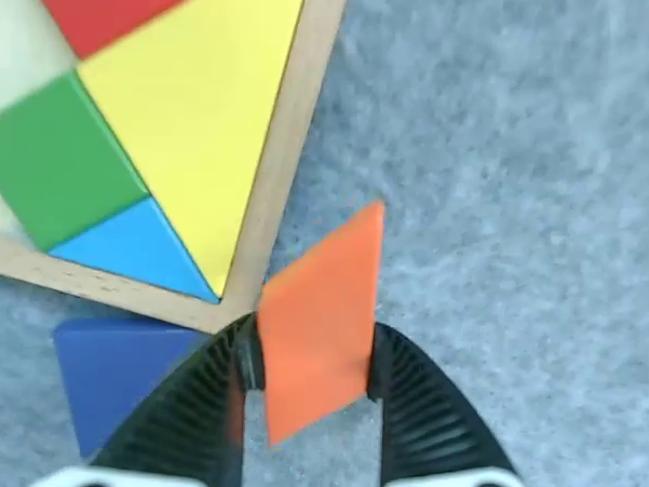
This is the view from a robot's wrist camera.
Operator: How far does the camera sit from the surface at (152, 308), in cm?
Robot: 14.4 centimetres
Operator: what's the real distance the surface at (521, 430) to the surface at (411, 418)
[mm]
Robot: 93 millimetres
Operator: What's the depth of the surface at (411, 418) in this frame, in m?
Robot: 0.091 metres
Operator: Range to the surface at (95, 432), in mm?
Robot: 160 millimetres
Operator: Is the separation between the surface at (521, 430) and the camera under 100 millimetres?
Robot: no
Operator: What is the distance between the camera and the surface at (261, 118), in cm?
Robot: 12.7 centimetres
